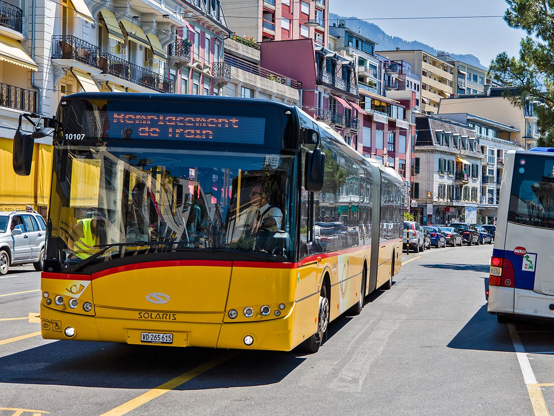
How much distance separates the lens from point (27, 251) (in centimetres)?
2251

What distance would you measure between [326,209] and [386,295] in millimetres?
7910

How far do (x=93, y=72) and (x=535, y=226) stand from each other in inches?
1066

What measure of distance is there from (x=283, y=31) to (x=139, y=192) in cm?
5876

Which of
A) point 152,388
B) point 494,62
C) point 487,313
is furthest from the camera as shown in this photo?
point 494,62

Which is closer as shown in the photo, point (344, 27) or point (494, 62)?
point (494, 62)

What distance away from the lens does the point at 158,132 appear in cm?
754

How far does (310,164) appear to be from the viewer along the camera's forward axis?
23.8ft

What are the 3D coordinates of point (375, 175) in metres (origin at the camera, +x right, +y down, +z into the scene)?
(1.91, -0.63, 14.72)

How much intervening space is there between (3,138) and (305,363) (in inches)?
969

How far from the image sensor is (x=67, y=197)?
755 centimetres

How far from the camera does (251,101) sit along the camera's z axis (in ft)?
24.9

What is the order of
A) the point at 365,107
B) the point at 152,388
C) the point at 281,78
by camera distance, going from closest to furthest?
the point at 152,388 → the point at 281,78 → the point at 365,107

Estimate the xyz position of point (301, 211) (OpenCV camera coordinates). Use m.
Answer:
(0.25, 0.03, 7.67)

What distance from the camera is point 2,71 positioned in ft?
101

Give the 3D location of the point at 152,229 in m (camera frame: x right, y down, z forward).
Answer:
(-1.18, 0.20, 7.38)

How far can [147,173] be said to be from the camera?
7493mm

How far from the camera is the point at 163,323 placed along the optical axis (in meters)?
7.39

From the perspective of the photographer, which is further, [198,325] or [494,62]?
[494,62]

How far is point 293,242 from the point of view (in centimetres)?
744

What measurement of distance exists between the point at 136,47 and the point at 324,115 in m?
25.3

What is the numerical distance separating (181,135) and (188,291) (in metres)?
1.51

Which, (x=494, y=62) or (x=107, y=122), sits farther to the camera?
(x=494, y=62)
